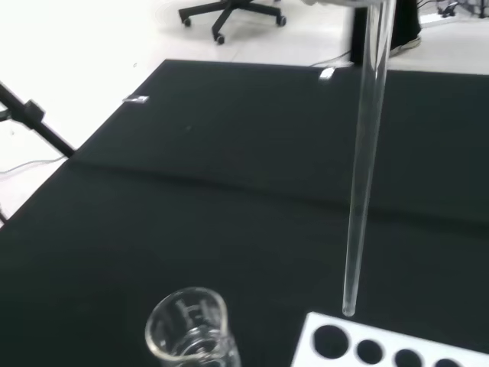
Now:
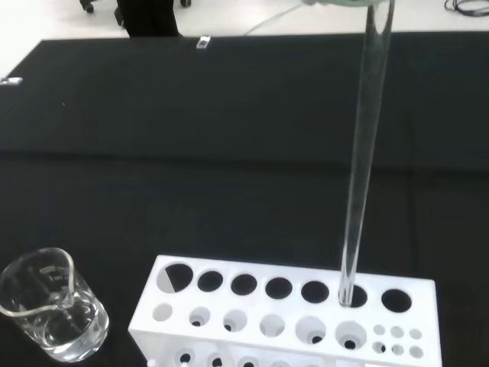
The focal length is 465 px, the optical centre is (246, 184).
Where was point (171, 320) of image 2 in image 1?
out of view
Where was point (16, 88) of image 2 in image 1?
[142, 106]
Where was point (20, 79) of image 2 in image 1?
[146, 98]
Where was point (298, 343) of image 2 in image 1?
out of view
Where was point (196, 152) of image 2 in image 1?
[323, 192]
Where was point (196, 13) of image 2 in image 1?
[291, 34]
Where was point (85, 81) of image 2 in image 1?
[208, 105]
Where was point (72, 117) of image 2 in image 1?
[197, 141]
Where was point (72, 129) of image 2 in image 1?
[197, 154]
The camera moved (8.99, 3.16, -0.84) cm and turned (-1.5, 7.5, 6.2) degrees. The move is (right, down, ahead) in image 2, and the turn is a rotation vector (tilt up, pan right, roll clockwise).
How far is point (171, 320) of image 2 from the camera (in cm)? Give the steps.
Same point in image 1: out of view, so can't triangulate
Estimated depth ≈ 36.3 cm
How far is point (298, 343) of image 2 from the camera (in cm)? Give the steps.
Same point in image 1: out of view, so can't triangulate
Estimated depth ≈ 33.6 cm
